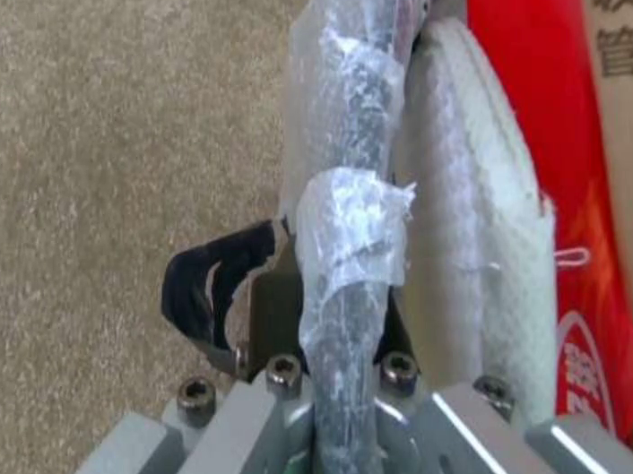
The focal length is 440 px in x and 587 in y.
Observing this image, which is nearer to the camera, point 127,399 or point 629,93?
point 629,93

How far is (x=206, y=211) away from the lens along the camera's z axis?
0.352 m

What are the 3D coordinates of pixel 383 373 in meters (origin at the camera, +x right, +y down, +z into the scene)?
(0.015, 0.024, 0.105)

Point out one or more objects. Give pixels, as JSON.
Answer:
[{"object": "slipper", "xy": [472, 211]}]

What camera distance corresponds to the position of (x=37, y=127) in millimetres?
308

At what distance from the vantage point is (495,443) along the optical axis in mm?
80

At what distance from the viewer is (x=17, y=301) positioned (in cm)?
27.0

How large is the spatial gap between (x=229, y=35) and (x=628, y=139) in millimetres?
335

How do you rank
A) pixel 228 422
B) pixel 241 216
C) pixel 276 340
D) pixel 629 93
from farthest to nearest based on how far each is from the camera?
pixel 241 216 > pixel 629 93 > pixel 276 340 > pixel 228 422

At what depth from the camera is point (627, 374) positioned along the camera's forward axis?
17.3 cm

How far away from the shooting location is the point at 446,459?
0.286ft

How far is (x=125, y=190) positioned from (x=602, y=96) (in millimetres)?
295

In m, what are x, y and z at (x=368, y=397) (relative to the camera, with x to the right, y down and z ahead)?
(0.012, 0.028, 0.101)

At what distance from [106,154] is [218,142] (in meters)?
0.093

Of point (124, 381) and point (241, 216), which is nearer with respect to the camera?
point (124, 381)

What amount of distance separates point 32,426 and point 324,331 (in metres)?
0.247

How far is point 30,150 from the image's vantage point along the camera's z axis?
11.87 inches

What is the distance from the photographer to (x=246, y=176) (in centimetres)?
37.9
